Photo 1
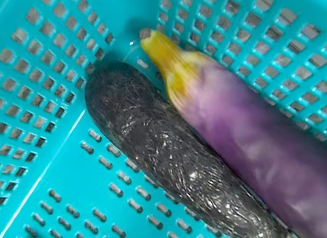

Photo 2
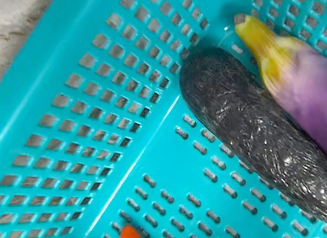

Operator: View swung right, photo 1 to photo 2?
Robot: no
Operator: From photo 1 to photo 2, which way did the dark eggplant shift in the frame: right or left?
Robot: right
